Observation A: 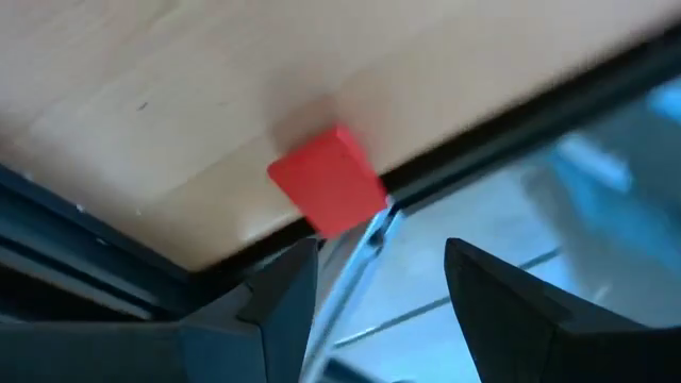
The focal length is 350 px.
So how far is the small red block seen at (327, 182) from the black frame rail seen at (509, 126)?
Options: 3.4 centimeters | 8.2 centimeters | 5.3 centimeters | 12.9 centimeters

8.2 centimeters

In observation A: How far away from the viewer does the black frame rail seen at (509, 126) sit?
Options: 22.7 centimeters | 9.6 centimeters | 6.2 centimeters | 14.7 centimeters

14.7 centimeters

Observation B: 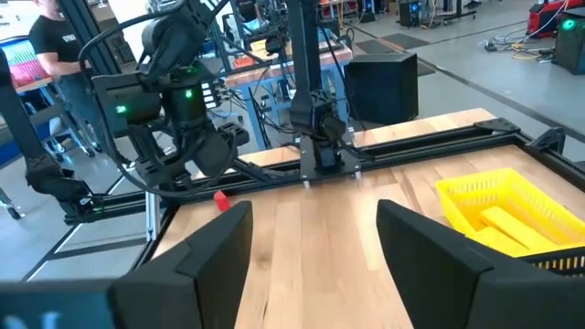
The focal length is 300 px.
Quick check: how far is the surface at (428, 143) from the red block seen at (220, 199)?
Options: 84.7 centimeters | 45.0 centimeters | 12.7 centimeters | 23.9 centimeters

45.0 centimeters

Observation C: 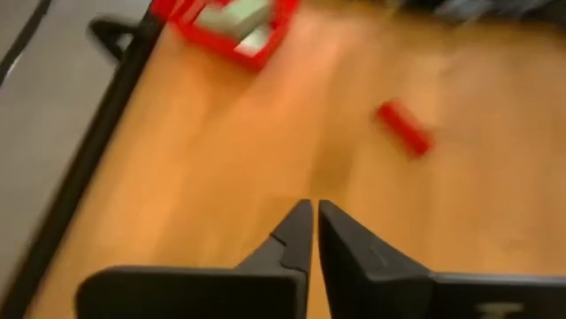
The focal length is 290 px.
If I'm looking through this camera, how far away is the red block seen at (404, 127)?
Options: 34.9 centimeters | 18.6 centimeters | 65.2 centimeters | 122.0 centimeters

34.9 centimeters

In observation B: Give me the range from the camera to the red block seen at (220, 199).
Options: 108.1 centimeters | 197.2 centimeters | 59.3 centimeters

59.3 centimeters

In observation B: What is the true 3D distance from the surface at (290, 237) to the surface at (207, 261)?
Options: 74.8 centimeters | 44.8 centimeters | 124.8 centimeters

44.8 centimeters

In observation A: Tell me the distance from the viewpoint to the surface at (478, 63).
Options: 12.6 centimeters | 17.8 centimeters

12.6 centimeters

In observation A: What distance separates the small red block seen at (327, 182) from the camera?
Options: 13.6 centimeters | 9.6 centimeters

13.6 centimeters

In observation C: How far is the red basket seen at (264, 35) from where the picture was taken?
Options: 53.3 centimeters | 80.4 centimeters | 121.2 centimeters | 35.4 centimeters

35.4 centimeters

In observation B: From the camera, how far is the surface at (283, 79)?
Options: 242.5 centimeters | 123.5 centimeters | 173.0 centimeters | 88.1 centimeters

173.0 centimeters

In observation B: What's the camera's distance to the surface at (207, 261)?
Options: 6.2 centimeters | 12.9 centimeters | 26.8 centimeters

6.2 centimeters

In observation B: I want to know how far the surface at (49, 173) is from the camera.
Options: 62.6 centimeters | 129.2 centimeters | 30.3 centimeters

62.6 centimeters

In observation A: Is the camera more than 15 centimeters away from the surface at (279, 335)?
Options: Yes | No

No

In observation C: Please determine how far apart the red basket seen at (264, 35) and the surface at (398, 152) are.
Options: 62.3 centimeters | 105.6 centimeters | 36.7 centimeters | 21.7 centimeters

21.7 centimeters

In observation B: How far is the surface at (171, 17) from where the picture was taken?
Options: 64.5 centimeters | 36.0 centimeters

36.0 centimeters

